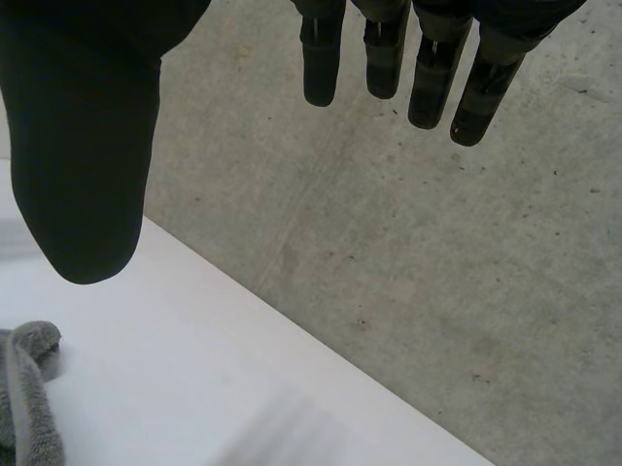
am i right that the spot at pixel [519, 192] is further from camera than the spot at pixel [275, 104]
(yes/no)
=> no
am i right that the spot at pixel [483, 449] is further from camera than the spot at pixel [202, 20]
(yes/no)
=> no
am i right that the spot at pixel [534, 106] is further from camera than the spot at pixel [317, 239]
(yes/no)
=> no
